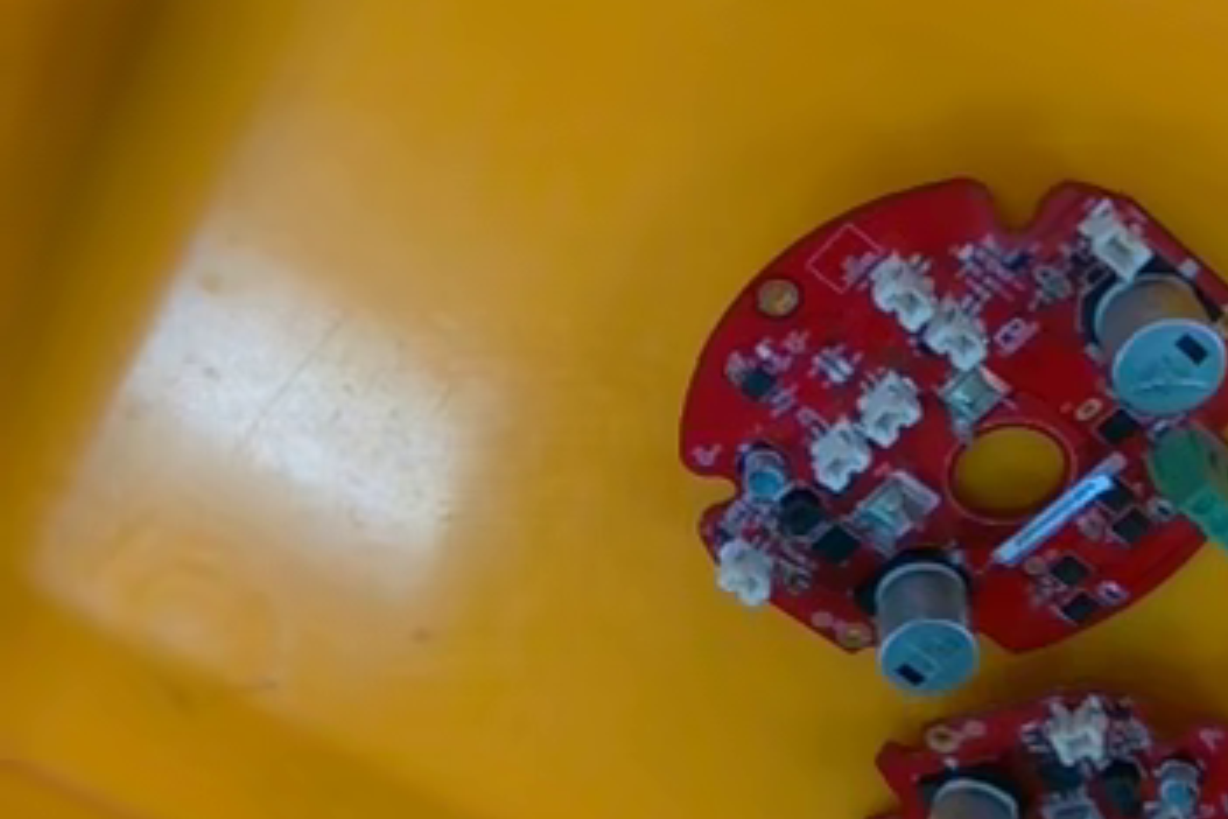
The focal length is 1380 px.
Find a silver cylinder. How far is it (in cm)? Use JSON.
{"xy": [925, 621], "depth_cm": 21.7}
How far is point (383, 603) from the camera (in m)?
0.25
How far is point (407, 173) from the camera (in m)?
0.22
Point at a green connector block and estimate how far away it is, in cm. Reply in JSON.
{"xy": [1215, 488], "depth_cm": 20.9}
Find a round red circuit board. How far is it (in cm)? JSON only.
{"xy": [1100, 789], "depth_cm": 24.2}
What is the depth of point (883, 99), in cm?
20.8
